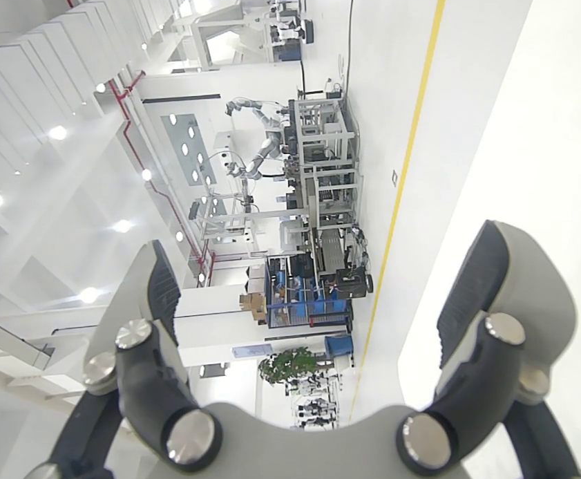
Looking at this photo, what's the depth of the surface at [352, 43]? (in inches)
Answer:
The z-distance from the camera to the surface at [352, 43] is 138.4 inches.
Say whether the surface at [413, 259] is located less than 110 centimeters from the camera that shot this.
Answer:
no
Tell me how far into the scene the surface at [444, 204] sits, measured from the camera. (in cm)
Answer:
The z-distance from the camera to the surface at [444, 204] is 189.5 centimeters.
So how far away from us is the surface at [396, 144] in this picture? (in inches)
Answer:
The distance from the camera to the surface at [396, 144] is 102.2 inches.
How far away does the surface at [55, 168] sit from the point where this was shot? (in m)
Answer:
The z-distance from the camera to the surface at [55, 168] is 4.323 meters.
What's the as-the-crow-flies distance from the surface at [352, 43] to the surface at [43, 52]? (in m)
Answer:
The estimated distance from the surface at [43, 52] to the surface at [352, 43] is 3.352 meters.
